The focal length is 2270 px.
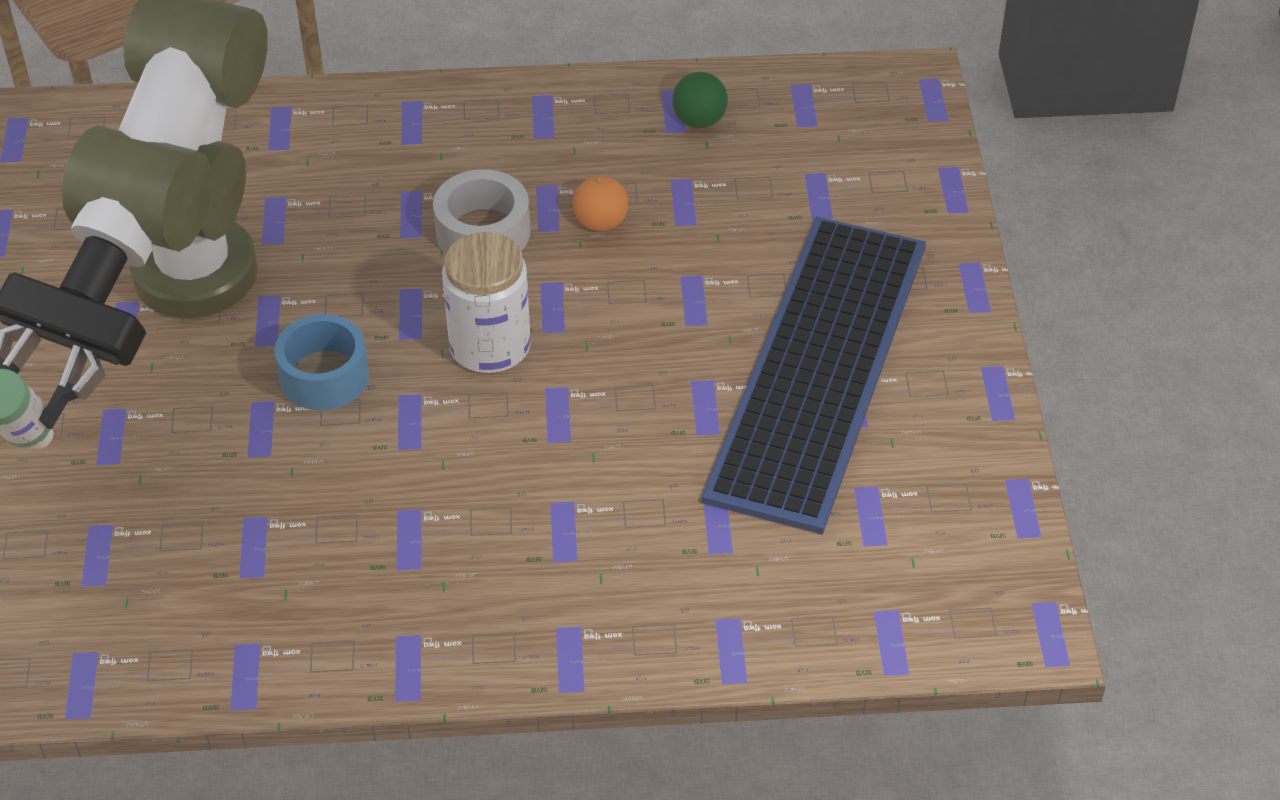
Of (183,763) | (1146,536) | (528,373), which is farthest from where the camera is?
(1146,536)

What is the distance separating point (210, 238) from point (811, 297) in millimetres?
659

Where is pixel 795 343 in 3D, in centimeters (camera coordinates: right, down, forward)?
(16.9, -6.1, 246.6)

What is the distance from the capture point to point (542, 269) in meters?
2.565

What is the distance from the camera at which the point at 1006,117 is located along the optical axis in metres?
3.979

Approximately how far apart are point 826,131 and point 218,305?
0.752 metres

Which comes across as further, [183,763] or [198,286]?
[183,763]

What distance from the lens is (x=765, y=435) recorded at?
2381mm

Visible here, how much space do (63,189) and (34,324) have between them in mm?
142

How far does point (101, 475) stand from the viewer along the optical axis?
237.0 centimetres

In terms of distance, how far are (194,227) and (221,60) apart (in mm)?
176

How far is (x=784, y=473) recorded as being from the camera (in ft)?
7.700

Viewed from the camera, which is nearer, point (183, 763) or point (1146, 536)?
point (183, 763)

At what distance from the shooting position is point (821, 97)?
2.754 m

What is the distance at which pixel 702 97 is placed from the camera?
266.9cm

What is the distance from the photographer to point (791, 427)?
2.388 metres

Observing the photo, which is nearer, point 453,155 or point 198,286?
point 198,286

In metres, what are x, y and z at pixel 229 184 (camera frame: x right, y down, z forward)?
(-0.443, -0.232, 2.445)

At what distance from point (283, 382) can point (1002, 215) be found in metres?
1.736

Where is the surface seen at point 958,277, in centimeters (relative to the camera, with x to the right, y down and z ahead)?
(35.9, -13.8, 255.5)

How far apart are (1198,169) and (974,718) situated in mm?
1215

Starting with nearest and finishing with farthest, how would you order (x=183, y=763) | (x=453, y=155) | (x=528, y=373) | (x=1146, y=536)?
1. (x=528, y=373)
2. (x=453, y=155)
3. (x=183, y=763)
4. (x=1146, y=536)

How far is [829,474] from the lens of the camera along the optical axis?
2346 millimetres
